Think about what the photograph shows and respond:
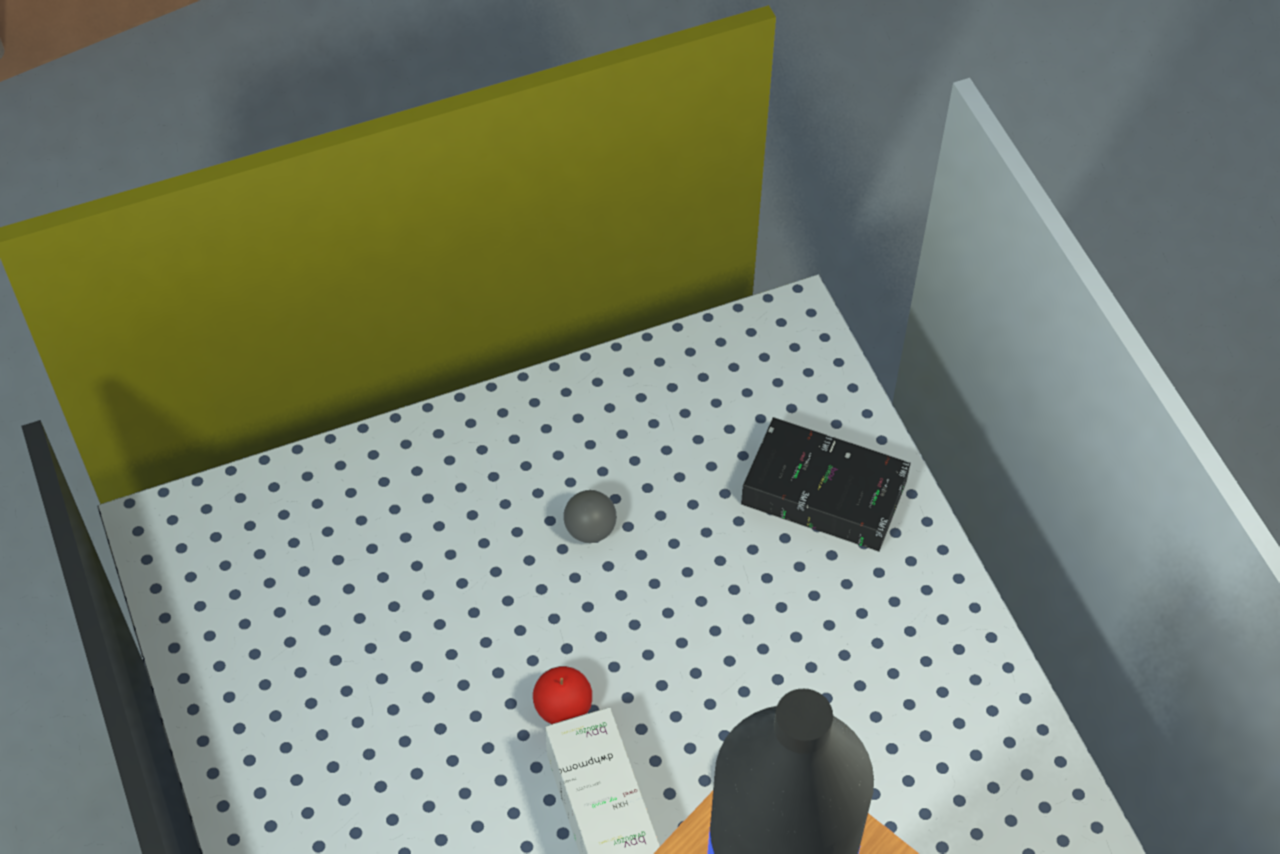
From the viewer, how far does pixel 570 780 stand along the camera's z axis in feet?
6.50

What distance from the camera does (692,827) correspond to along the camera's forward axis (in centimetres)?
136.8

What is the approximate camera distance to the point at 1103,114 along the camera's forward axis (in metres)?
3.37

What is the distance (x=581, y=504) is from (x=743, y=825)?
1067mm

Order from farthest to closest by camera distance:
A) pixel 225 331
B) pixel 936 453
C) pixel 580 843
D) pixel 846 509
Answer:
1. pixel 936 453
2. pixel 225 331
3. pixel 846 509
4. pixel 580 843

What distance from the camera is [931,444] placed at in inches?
104.46

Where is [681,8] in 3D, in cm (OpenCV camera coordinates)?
(7.0, -70.8, 349.3)

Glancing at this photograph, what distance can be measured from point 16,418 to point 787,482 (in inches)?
53.21

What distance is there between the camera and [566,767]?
6.524 ft

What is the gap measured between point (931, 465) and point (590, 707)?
0.78 m

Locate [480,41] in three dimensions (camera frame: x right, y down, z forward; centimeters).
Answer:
(-26.6, -64.4, 344.8)

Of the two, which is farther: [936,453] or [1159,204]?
[1159,204]

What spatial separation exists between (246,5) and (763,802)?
265.8 centimetres

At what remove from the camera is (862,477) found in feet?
7.24

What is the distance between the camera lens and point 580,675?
2.07m

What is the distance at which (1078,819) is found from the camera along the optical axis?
2036mm

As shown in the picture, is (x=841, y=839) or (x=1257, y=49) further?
(x=1257, y=49)

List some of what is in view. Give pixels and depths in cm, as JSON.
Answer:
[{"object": "box", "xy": [825, 483], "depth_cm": 220.3}, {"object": "ball", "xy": [590, 516], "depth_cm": 216.5}]
